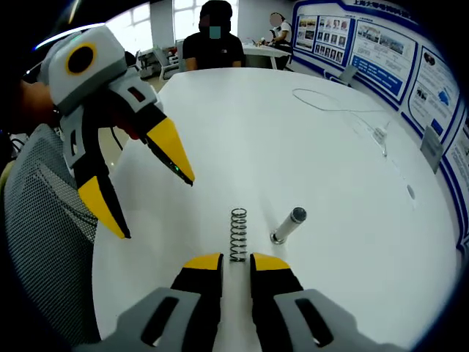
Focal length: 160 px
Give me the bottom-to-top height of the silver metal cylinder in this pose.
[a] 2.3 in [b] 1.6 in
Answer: a
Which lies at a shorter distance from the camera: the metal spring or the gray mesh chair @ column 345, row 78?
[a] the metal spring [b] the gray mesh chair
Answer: a
